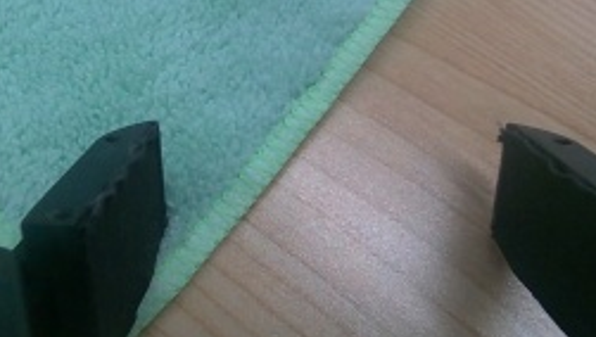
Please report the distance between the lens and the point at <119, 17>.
about 12.1 cm
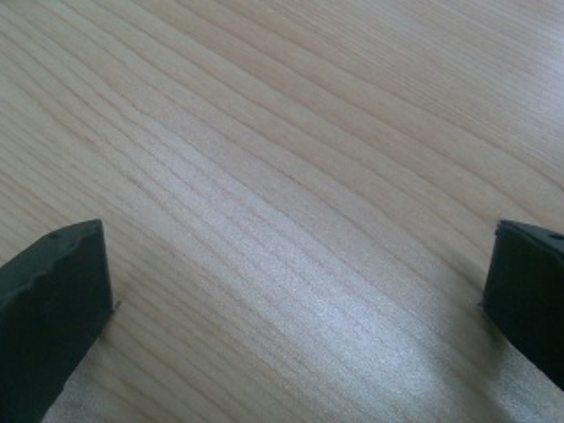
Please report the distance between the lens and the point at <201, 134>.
about 11.8 cm
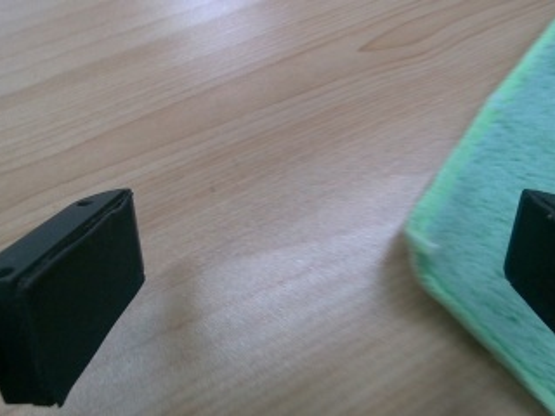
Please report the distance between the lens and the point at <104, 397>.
about 10.5 cm
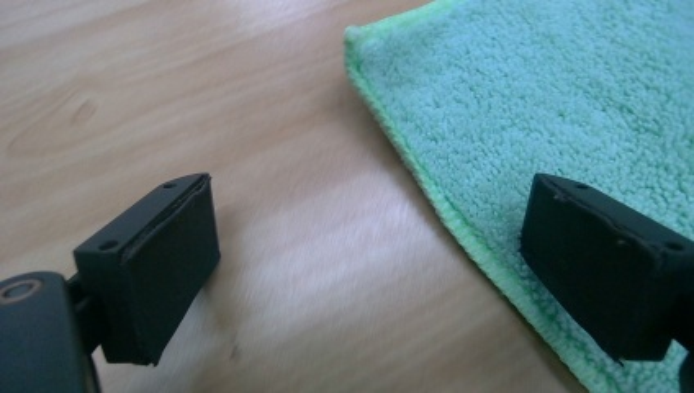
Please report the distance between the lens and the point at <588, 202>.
about 7.4 cm
